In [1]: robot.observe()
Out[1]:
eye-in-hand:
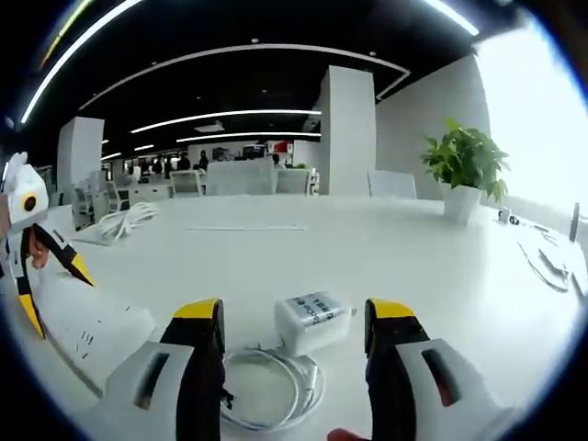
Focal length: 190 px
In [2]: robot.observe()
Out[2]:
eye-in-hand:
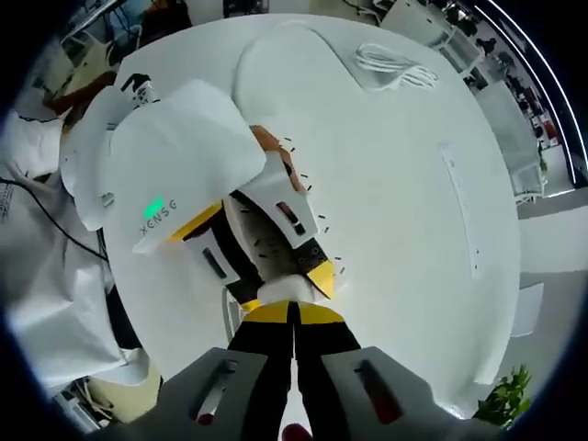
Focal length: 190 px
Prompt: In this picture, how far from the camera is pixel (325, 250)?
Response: Looks like 0.215 m.

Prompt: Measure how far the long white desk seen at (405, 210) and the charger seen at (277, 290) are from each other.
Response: 0.211 m or so.

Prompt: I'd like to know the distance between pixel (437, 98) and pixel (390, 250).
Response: approx 0.429 m

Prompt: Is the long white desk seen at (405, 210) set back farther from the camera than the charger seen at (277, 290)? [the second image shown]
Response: yes

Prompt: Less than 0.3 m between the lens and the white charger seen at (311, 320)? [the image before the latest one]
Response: yes

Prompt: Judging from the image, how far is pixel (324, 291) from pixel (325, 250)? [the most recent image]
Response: 0.070 m or so.

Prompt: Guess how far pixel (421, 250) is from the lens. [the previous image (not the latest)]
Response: 0.302 m.

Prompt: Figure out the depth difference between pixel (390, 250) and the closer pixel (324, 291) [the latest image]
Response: Depth difference is 0.081 m.

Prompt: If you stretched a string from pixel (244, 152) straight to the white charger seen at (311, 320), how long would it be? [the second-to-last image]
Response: Somewhere around 4.937 m.

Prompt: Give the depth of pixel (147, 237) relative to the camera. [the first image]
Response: 0.342 m from the camera.

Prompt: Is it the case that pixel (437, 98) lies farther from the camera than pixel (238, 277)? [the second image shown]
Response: yes

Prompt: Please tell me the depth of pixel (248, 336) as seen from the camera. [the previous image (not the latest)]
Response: 0.136 m or so.

